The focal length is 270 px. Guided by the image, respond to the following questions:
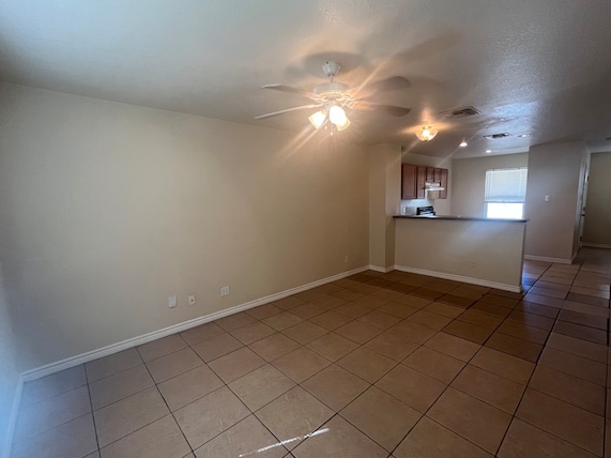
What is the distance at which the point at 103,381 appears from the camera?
2.30 m

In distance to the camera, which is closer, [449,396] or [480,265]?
[449,396]

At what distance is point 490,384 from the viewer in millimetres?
2086

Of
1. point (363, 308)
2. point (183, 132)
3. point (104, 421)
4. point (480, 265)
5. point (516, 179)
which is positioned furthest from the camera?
point (516, 179)

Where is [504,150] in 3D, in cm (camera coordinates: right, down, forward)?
(456, -180, 614)

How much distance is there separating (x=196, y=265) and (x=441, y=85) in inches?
123

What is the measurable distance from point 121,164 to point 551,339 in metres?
4.60

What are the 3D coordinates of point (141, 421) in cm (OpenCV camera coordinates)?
(-113, 133, 188)

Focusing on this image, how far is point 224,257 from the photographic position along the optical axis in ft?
11.2

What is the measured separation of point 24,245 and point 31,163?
2.25 feet

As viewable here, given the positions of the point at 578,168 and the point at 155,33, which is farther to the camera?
the point at 578,168

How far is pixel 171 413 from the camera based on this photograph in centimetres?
194

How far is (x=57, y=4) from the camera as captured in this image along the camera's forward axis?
1.36 metres

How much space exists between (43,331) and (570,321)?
5.32m

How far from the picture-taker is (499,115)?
10.9 ft

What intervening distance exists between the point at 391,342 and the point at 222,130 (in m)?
3.05

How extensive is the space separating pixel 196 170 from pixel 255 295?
1805mm

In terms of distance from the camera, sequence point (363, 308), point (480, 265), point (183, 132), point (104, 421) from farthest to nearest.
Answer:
1. point (480, 265)
2. point (363, 308)
3. point (183, 132)
4. point (104, 421)

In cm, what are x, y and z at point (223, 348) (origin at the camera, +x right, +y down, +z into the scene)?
(-84, 122, 275)

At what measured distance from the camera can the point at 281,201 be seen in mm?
3898

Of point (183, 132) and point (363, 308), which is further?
point (363, 308)

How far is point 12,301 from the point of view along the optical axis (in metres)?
2.25

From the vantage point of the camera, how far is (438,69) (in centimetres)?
210
